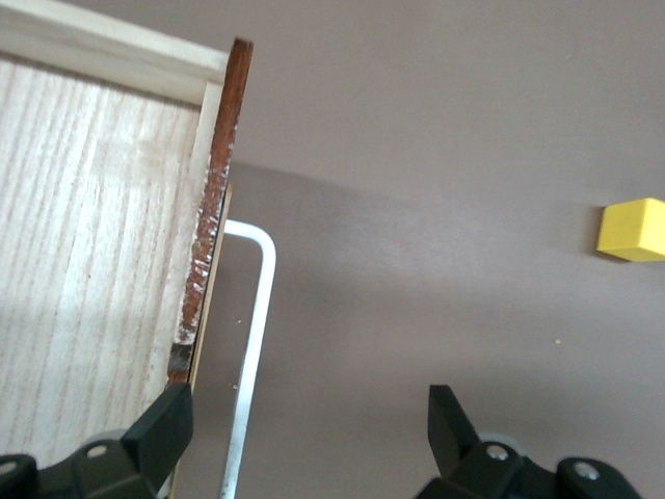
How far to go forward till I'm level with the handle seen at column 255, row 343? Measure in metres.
0.180
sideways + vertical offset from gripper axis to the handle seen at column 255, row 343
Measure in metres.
left by 0.059, down by 0.031
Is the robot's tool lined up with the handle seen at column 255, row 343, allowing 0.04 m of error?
No.
